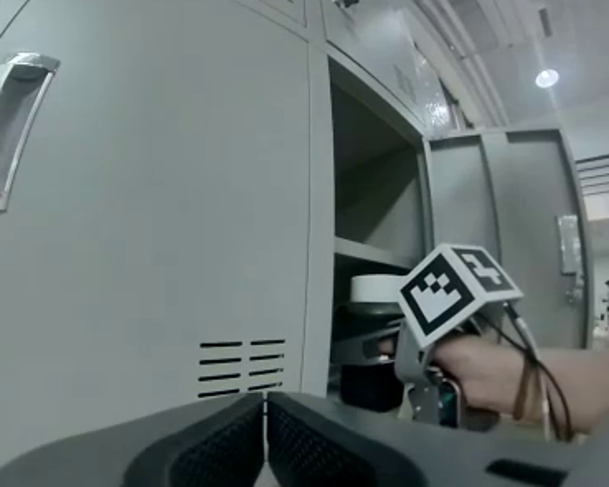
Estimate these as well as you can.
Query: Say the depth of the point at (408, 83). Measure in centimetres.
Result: approximately 44.0 centimetres
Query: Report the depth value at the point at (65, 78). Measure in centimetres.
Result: approximately 9.7 centimetres
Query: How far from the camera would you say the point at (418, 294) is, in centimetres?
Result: approximately 21.5 centimetres
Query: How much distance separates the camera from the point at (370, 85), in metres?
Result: approximately 0.328 metres
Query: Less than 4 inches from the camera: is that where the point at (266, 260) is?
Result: no
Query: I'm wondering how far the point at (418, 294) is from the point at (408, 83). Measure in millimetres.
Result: approximately 433 millimetres
